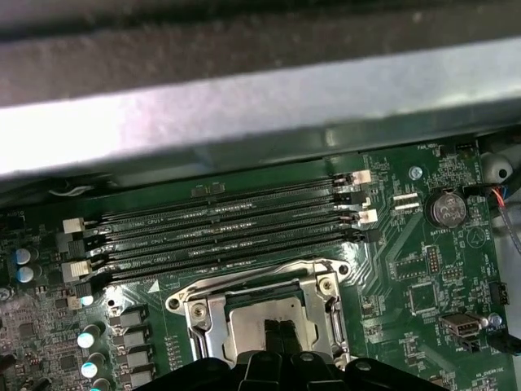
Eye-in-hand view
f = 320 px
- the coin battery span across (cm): 2.4
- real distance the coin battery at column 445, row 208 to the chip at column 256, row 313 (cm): 12.1
